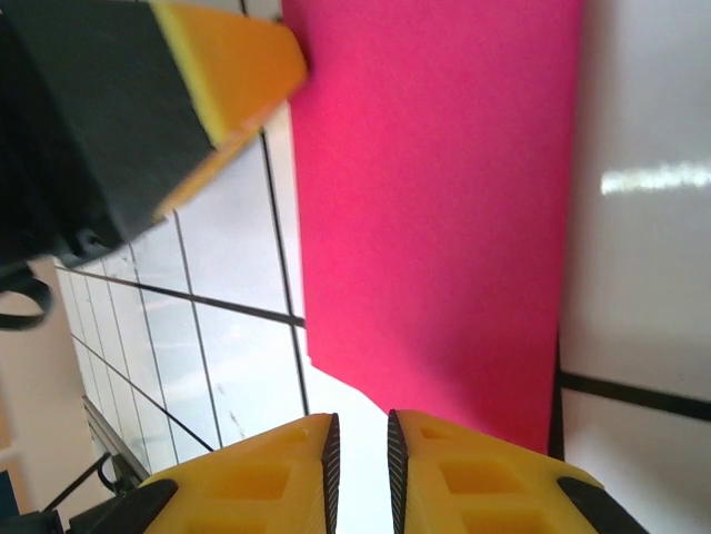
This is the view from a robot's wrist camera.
The creased magenta-red paper sheet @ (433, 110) appears at a camera distance of 0.102 m.
Relative to where the gripper currently aims, the creased magenta-red paper sheet lies 0.016 m to the right and 0.060 m up.
